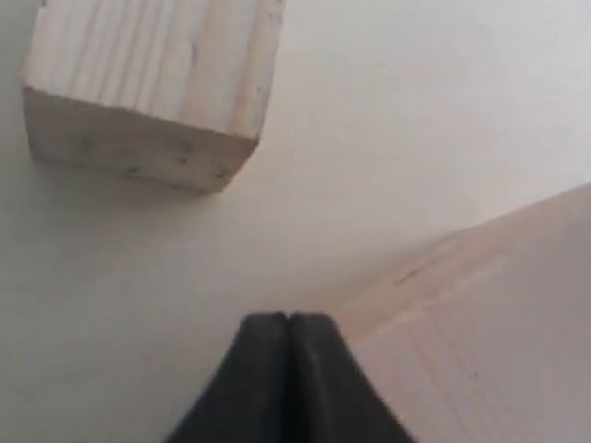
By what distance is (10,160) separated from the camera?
192mm

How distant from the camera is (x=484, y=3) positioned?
9.50 inches

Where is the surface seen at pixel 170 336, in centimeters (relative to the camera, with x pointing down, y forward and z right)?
(2.8, 19.5, -3.1)

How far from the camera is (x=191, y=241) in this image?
201mm

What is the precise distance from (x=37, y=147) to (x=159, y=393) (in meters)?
0.066

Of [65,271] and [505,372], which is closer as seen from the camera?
[505,372]

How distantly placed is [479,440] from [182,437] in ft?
0.198

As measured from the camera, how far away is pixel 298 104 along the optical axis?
21.7cm

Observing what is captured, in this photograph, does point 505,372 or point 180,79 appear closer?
point 505,372

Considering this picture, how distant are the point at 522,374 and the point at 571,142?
0.130m

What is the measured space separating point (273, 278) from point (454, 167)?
0.211 feet

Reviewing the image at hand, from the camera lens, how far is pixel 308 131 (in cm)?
21.6

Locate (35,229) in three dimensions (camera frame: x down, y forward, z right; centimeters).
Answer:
(0.2, 19.0, -6.4)

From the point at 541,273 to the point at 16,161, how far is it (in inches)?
5.03

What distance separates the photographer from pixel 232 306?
0.201 meters

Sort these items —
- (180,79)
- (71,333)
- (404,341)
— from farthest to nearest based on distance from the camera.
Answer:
(71,333)
(180,79)
(404,341)

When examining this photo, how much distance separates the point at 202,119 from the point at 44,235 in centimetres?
6.0

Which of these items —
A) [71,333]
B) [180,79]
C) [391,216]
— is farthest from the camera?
[391,216]

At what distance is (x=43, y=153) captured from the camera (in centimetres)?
18.7

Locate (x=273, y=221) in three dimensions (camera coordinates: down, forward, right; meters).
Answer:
(0.000, 0.208, -0.006)

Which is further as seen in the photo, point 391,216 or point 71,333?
point 391,216

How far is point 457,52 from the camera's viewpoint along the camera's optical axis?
23.5 cm

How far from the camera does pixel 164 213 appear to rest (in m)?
0.200
